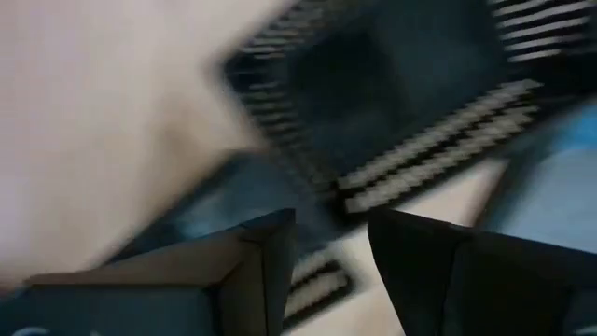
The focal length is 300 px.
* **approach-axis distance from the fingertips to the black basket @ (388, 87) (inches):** 4.2
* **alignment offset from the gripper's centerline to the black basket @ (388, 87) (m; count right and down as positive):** (0.046, -0.040)
